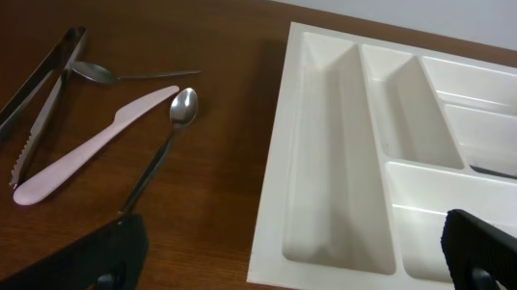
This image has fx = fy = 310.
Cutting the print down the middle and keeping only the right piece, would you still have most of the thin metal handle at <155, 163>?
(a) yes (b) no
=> (b)
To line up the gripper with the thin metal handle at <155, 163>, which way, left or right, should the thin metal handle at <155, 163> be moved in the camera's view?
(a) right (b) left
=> (a)
